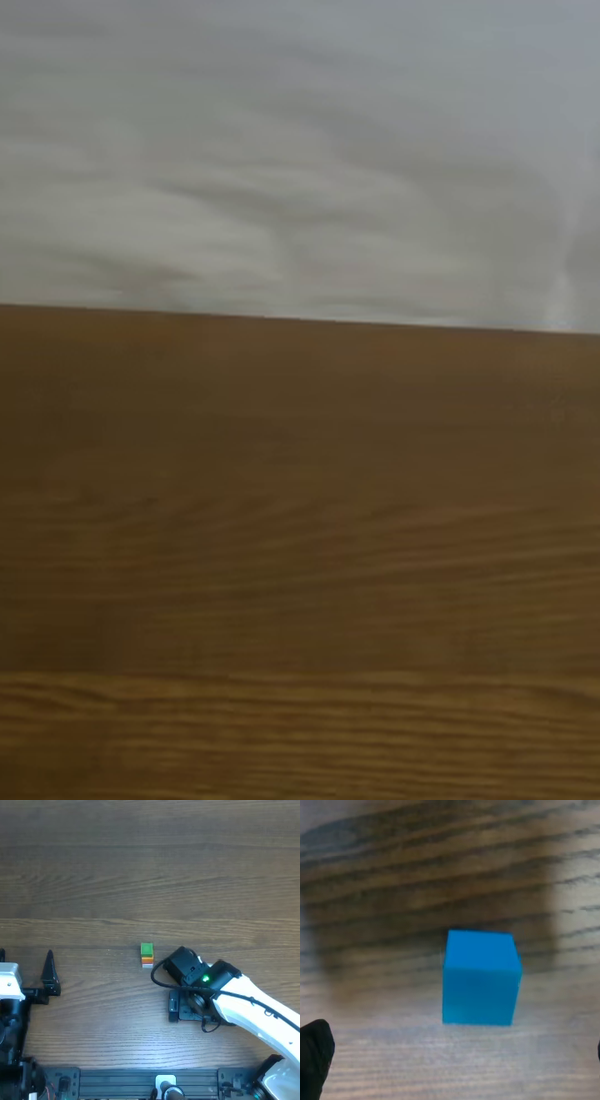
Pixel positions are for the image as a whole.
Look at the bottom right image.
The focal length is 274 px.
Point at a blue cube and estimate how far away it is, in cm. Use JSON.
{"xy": [481, 987], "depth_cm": 9.1}
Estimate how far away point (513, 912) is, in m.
0.105
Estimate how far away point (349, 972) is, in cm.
12.0
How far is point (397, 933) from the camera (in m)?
0.110
